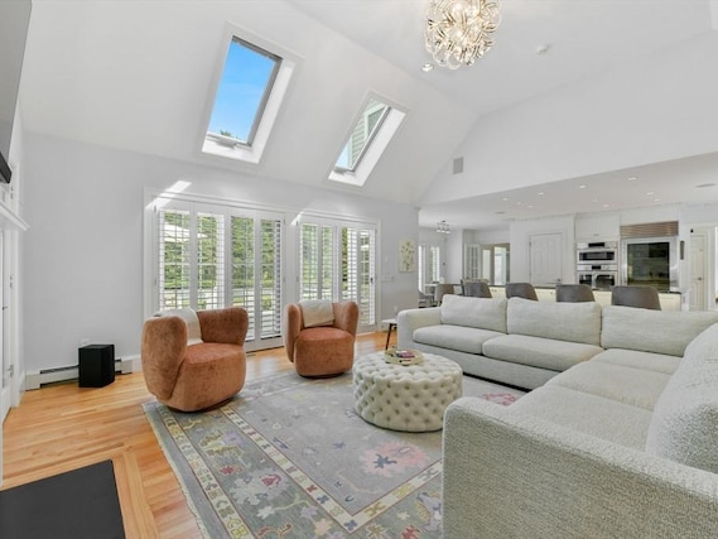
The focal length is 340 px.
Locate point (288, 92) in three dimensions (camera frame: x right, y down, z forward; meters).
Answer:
(-0.87, -2.15, 4.14)

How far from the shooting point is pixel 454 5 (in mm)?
2722

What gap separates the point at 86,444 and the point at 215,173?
3366 millimetres

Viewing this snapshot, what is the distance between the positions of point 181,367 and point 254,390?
0.79 m

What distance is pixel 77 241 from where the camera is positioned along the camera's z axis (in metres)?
3.56

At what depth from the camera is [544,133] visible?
5.23 m

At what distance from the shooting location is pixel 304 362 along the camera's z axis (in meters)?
3.56

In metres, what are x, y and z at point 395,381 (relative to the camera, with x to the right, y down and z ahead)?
(0.25, 0.79, 2.43)

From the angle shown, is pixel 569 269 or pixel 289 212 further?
pixel 569 269

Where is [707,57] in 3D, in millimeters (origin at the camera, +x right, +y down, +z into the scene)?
(3900, -2379, 3996)

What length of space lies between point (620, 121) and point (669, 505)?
5272mm

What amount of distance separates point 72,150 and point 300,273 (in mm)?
3088

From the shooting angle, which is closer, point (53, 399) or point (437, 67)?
point (53, 399)

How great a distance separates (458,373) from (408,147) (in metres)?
4.29

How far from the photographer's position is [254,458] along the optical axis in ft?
6.76

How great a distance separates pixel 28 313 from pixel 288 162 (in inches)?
136

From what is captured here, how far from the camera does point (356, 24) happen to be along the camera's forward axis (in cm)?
372

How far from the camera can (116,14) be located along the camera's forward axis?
292cm

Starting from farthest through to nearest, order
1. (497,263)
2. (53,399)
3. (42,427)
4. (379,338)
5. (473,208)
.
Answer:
1. (497,263)
2. (473,208)
3. (379,338)
4. (53,399)
5. (42,427)

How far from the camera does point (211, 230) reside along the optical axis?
14.5ft

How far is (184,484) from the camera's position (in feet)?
5.95

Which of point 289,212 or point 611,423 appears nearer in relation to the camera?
point 611,423

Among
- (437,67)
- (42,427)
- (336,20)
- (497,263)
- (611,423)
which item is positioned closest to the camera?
(611,423)
